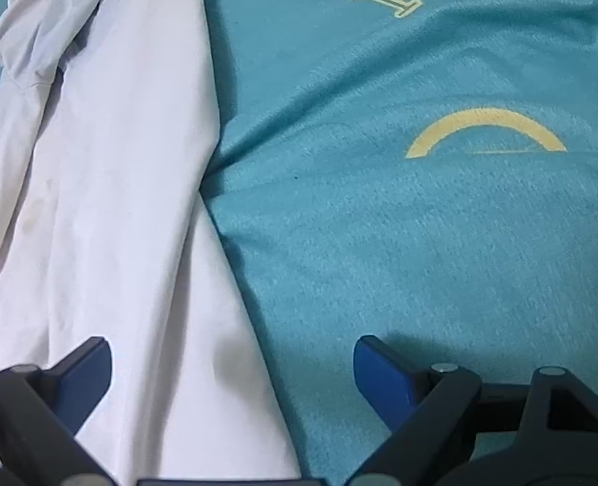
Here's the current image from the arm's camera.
**Question:** Now find how far the surface at 394,177 is from the surface at 332,202.
**Answer:** Around 2.8 centimetres.

**Question:** Find the depth of the teal bedsheet at pixel 456,228.
**Answer:** Around 17.8 centimetres.

